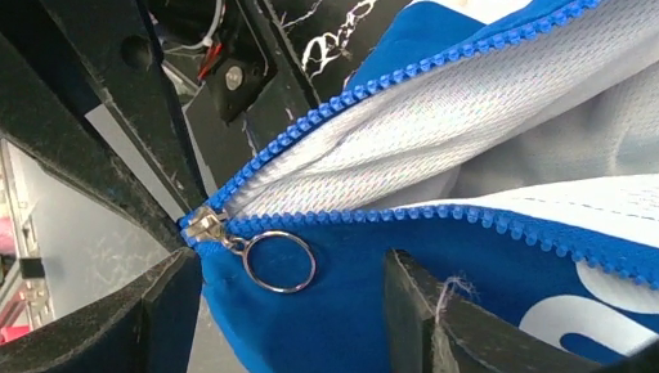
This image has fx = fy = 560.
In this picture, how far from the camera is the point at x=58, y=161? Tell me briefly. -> Approximately 0.15 meters.
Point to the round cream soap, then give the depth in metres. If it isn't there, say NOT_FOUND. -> NOT_FOUND
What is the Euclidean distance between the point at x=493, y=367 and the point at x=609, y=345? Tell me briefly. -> Approximately 0.09 meters.
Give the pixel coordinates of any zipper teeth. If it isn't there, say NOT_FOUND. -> x=547, y=22
